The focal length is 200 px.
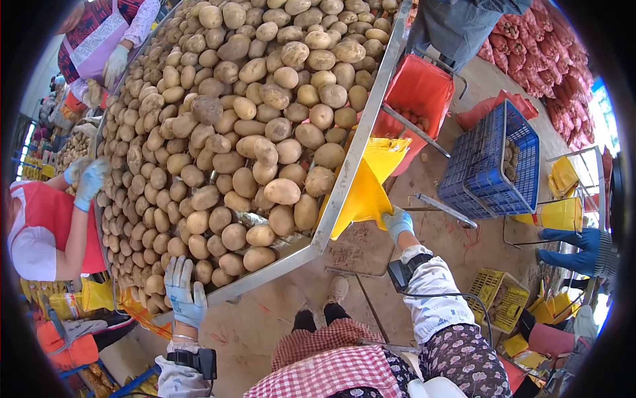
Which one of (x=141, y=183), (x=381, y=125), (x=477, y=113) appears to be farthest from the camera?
(x=477, y=113)

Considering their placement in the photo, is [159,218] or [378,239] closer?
[159,218]

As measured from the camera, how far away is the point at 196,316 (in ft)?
1.052

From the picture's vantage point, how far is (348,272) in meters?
1.094

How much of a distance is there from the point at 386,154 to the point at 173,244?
0.592m

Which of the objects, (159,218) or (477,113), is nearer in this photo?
(159,218)

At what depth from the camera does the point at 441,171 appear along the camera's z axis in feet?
3.741

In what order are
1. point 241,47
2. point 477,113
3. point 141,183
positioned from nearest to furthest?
point 241,47
point 141,183
point 477,113

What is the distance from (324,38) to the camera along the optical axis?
0.975ft

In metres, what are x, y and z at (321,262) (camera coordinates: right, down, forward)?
(0.036, 0.324, 1.111)

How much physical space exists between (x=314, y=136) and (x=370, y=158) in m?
0.234

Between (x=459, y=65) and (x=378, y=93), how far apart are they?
0.993 metres

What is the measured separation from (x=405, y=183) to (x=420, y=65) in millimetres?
737

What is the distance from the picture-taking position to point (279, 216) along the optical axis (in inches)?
13.80

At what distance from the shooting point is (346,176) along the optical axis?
329mm

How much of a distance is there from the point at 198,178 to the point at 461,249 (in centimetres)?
144.4

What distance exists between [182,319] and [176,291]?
69 millimetres

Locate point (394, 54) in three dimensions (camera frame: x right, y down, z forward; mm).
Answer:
(172, -325, 326)

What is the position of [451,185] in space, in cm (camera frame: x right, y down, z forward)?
(79.2, -11.0, 98.0)

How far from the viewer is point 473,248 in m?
1.082

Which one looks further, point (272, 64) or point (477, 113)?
point (477, 113)

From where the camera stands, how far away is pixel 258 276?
33.5 centimetres

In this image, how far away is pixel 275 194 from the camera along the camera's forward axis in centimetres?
32.4
